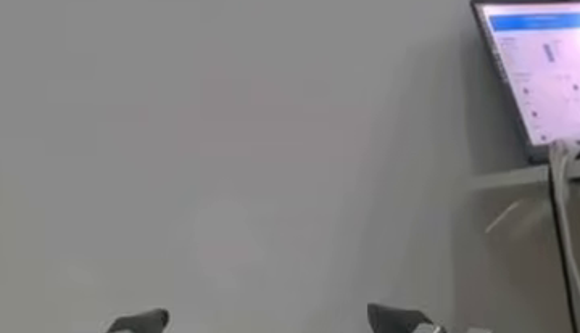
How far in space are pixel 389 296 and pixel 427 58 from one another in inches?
13.17

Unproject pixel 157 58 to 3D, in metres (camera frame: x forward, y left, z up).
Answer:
(0.680, 0.171, 0.137)

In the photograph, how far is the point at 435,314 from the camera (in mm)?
727

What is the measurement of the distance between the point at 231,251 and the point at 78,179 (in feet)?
0.70

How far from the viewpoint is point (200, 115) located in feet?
2.25

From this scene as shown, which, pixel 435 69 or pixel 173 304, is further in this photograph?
pixel 435 69

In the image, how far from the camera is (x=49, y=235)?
2.086 ft

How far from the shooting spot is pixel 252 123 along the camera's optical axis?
0.70 meters

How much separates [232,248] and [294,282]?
92mm

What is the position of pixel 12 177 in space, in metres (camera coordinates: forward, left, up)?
(0.632, 0.343, -0.014)

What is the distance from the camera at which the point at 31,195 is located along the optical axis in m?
0.64

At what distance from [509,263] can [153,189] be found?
0.50 m

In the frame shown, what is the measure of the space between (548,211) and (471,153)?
15.3cm

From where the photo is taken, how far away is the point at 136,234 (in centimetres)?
65.6

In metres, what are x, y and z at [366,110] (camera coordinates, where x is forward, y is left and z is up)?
(0.738, -0.102, 0.075)

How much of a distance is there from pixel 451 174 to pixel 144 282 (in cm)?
44.1

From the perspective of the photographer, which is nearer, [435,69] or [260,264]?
[260,264]

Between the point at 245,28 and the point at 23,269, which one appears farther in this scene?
the point at 245,28

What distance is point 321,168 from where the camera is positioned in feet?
2.35

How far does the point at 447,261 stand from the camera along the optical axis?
2.423 ft

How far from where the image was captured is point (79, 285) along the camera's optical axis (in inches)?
24.86
